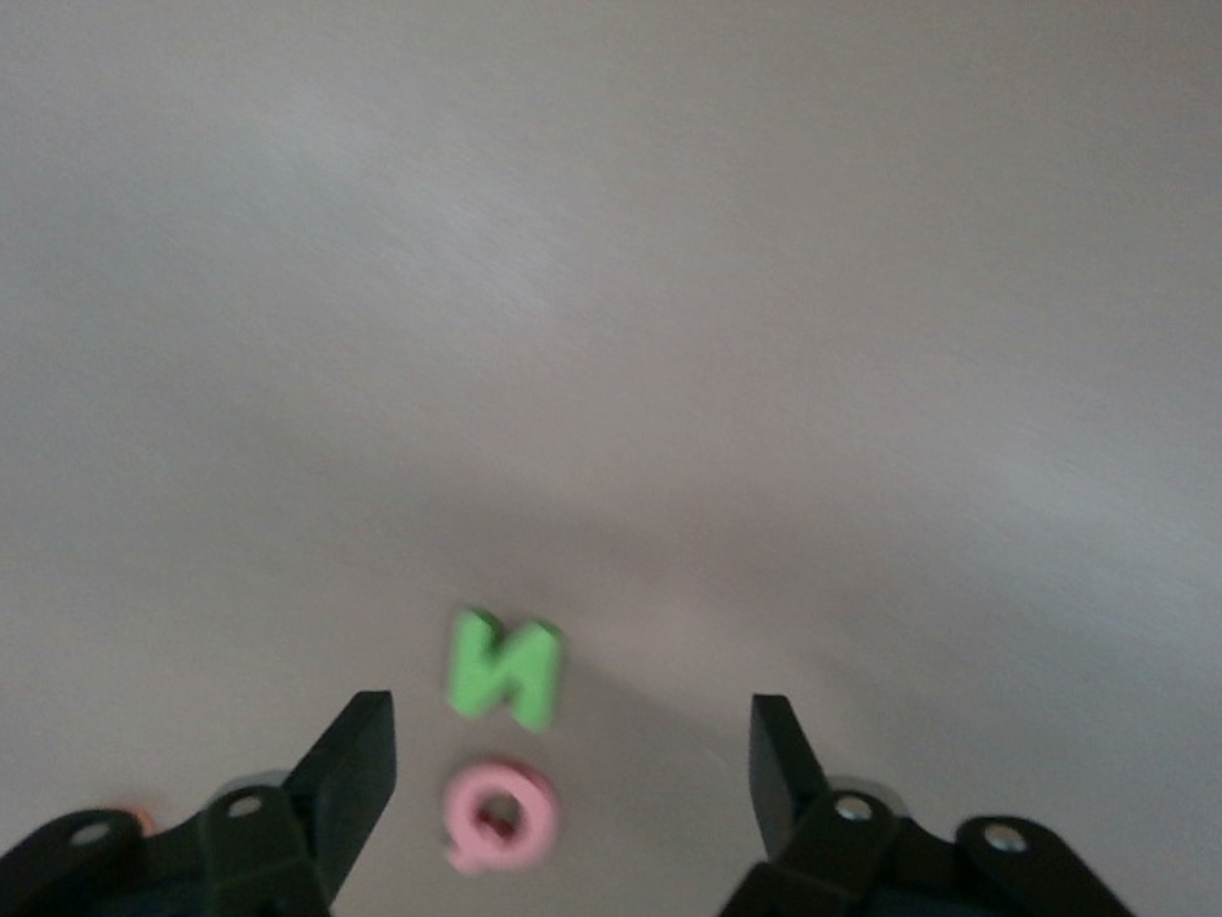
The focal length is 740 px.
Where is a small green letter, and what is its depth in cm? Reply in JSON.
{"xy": [493, 669], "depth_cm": 22.6}
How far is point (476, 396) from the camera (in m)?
0.23
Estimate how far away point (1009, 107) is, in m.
0.21
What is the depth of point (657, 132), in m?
0.21
